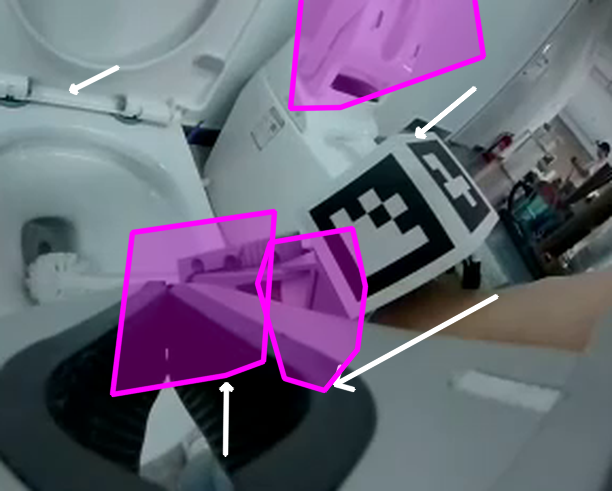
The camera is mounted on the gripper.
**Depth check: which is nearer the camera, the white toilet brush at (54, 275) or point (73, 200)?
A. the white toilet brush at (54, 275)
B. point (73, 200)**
A

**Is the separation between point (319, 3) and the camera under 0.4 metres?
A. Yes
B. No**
B

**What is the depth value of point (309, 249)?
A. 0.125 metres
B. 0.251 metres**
B

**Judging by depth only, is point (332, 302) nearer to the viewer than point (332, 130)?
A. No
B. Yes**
B

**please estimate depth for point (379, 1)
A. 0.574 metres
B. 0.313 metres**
A

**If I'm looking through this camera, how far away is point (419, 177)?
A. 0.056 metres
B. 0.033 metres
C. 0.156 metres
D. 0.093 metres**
C

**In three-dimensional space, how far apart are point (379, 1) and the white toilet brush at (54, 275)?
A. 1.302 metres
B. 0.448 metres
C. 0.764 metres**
C

